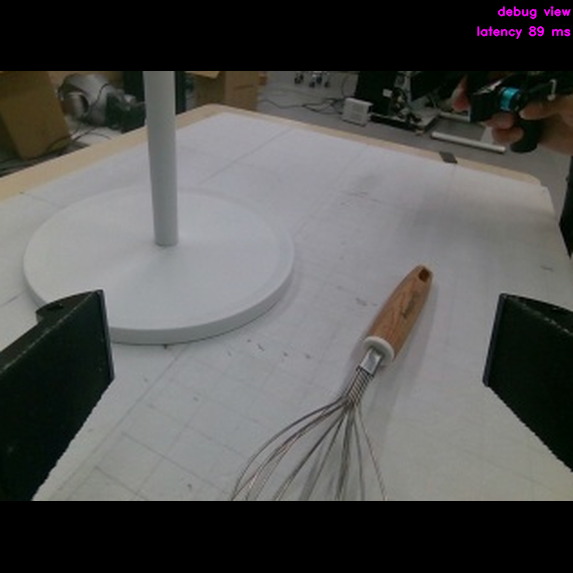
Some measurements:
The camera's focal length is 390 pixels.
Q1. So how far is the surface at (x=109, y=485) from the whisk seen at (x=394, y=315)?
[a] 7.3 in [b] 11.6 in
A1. a

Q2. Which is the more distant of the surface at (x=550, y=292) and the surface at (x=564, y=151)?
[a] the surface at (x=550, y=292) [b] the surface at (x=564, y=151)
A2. b

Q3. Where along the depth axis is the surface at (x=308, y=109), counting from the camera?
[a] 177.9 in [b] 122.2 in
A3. b

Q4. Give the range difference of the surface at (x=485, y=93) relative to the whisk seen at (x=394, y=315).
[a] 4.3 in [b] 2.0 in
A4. b

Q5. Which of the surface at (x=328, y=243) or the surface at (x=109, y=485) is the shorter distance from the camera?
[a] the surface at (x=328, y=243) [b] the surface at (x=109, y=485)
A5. b

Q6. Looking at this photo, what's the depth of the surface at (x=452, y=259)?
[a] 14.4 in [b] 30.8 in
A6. a

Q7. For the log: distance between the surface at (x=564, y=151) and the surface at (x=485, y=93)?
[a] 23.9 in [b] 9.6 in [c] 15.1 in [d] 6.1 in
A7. d

